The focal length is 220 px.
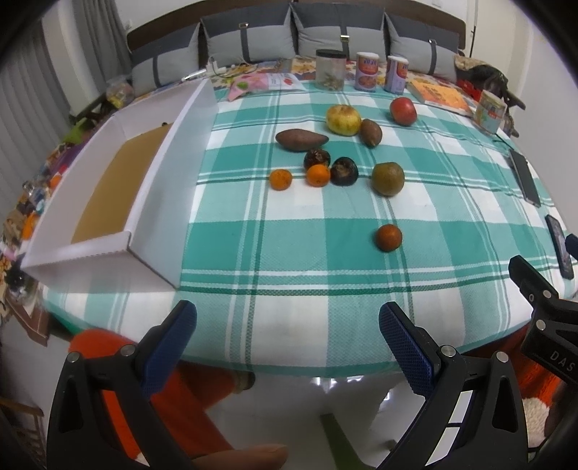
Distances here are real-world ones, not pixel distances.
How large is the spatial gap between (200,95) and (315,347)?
0.468m

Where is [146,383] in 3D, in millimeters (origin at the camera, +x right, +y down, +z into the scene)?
(-49, 51, 54)

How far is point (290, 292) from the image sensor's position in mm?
233

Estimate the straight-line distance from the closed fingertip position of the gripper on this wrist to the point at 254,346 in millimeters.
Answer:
109

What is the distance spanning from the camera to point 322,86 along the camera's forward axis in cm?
51.9

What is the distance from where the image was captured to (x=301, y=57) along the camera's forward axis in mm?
1019

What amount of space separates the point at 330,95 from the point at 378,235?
45.3cm

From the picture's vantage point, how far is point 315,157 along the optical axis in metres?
0.297

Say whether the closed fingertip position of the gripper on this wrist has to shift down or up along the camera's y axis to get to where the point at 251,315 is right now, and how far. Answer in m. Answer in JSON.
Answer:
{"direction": "down", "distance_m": 0.045}

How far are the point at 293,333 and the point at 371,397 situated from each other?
66.4cm

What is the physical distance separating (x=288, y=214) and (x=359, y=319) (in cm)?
15.6

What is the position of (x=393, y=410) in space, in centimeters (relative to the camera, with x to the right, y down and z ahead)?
(38.1, 60.7, 55.3)

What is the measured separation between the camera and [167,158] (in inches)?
9.29

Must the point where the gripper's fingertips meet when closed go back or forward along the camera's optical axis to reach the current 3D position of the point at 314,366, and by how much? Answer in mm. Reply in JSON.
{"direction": "forward", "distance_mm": 63}

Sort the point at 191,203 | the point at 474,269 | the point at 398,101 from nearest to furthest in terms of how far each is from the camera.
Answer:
the point at 474,269, the point at 191,203, the point at 398,101

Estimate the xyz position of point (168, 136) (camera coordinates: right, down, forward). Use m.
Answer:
(-0.162, -0.142, 0.253)

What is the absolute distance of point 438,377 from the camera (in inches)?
2.11

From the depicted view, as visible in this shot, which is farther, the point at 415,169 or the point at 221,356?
the point at 415,169

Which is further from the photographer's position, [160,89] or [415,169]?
[160,89]

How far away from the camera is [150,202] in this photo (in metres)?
0.198

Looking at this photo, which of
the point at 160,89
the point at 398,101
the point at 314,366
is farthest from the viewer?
the point at 160,89

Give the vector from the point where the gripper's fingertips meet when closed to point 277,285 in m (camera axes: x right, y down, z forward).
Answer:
(-0.009, 0.015, 0.108)

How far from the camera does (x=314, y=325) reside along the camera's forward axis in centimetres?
21.2

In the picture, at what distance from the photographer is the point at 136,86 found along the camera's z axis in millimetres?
1008

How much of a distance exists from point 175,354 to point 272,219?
222 millimetres

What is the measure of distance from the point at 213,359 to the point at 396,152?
422 millimetres
